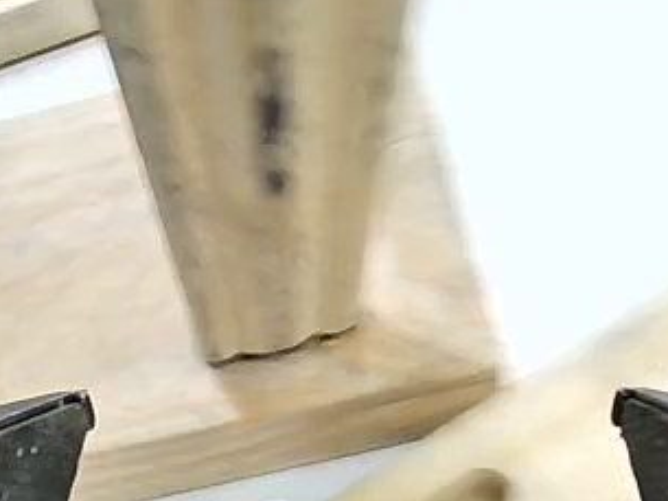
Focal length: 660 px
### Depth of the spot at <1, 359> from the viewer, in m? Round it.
0.16

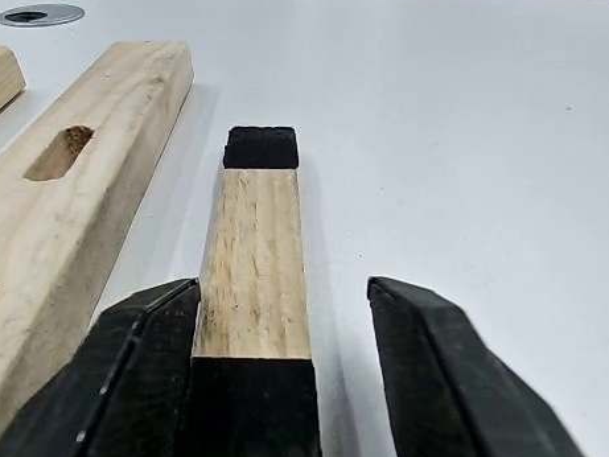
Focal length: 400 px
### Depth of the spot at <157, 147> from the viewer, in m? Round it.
0.15

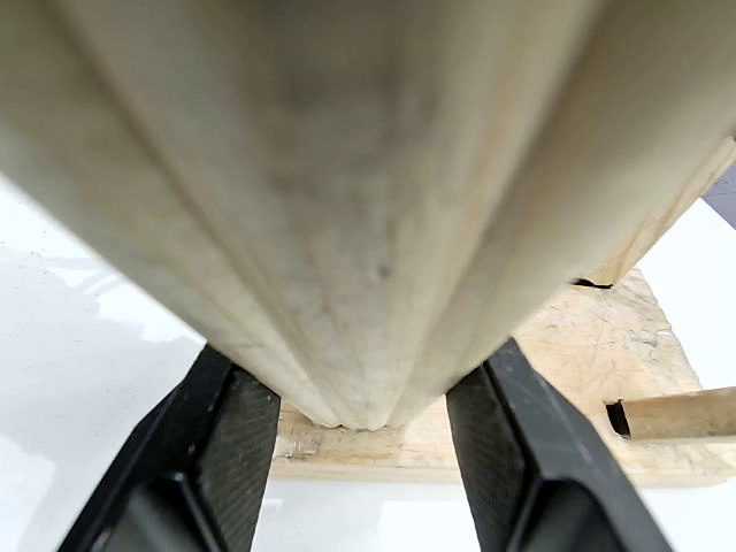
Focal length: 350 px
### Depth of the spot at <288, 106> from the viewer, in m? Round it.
0.05

